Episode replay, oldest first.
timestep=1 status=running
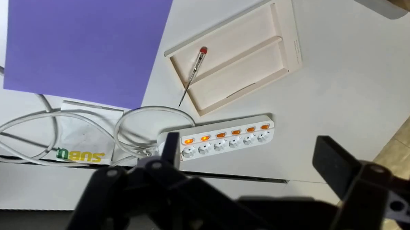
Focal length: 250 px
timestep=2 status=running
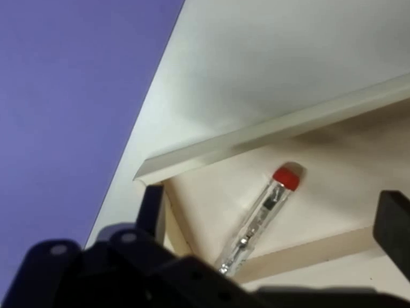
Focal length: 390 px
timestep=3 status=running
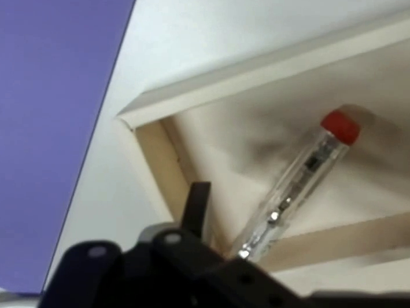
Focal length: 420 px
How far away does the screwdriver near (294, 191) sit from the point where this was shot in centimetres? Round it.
approximately 17 centimetres
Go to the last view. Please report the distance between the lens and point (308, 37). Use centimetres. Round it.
approximately 16 centimetres
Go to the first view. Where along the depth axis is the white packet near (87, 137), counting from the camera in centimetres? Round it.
approximately 57 centimetres
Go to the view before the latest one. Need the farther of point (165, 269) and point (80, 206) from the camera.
point (80, 206)
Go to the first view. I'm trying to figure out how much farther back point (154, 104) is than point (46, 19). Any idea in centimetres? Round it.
approximately 15 centimetres
